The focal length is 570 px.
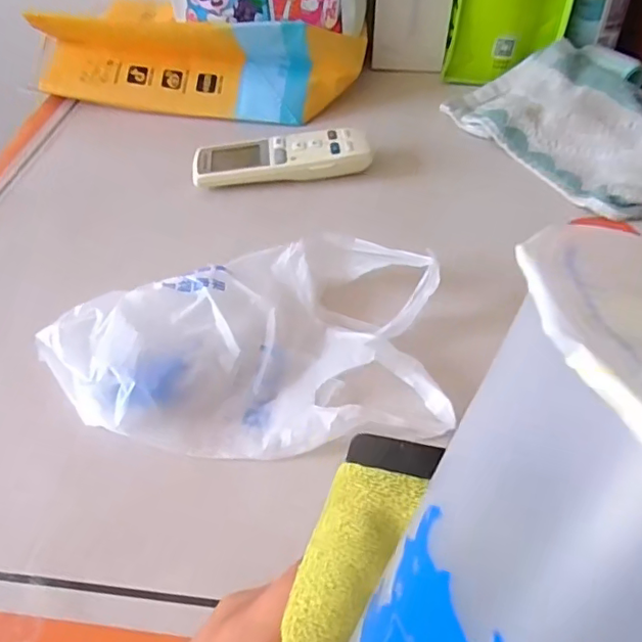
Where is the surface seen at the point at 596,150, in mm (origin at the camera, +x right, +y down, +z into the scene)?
(240, -148, 499)

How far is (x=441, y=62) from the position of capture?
0.63 meters

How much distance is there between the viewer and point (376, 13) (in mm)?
601

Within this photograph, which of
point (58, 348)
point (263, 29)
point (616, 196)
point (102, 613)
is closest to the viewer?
point (102, 613)

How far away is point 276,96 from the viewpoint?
1.848ft

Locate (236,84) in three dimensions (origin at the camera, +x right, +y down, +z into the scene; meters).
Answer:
(-0.084, -0.235, 0.570)

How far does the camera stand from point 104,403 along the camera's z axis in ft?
1.06

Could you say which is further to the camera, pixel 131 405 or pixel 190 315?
pixel 190 315

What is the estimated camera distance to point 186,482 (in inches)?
12.40

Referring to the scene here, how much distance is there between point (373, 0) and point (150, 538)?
55.2cm

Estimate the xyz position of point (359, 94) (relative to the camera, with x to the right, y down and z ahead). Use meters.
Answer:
(0.041, -0.243, 0.616)

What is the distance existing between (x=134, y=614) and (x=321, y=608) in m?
0.17

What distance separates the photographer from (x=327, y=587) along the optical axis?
0.16 meters

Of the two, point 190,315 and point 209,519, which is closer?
point 209,519

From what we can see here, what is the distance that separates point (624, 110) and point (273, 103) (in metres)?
0.32

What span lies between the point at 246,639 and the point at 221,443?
15.9 centimetres

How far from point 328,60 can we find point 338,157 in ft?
0.45

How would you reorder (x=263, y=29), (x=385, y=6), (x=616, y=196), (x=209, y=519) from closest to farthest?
1. (x=209, y=519)
2. (x=616, y=196)
3. (x=263, y=29)
4. (x=385, y=6)

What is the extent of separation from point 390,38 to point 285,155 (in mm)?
234

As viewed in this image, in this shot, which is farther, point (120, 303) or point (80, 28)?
point (80, 28)

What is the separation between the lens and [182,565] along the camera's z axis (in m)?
0.30

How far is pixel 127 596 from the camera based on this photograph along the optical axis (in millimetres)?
287

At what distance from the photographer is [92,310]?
1.188ft
